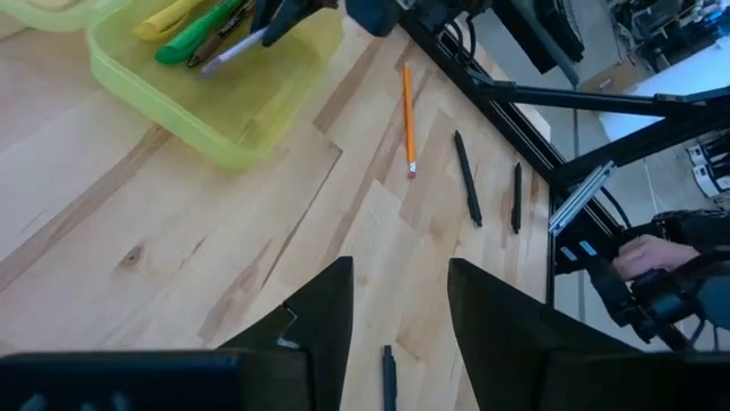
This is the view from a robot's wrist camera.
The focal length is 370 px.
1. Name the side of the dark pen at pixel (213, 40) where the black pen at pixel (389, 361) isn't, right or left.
Left
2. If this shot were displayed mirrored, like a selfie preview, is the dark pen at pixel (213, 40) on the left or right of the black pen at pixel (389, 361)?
Right
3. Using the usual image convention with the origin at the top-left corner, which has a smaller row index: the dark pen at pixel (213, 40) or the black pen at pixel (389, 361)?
The dark pen
